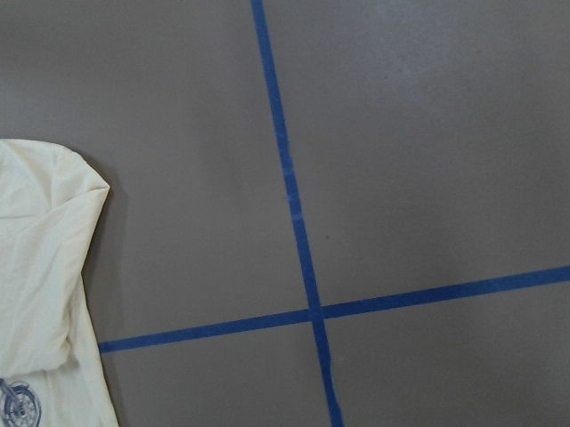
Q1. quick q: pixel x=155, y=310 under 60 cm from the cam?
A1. yes

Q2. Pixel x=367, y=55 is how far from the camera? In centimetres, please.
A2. 32.2 cm or so.

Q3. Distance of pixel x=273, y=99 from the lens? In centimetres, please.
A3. Close to 34.4 cm.

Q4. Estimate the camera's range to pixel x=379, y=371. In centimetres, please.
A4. Around 31.1 cm.

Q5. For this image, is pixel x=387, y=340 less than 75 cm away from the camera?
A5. yes

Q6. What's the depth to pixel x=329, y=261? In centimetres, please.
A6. Pixel x=329, y=261 sits about 32.5 cm away.

